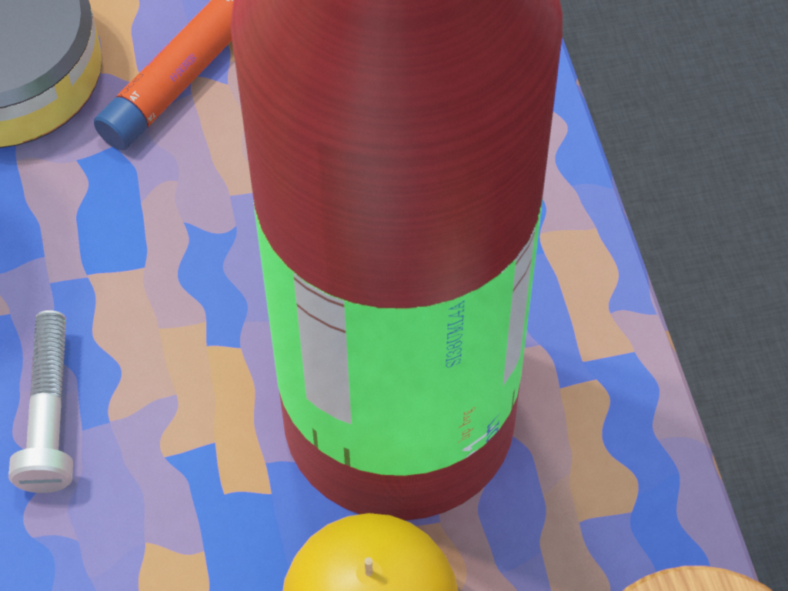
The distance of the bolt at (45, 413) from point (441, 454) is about 15.3cm.
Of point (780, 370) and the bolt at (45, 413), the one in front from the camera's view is the bolt at (45, 413).
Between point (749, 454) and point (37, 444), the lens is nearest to point (37, 444).
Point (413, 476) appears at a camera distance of 60.8cm.
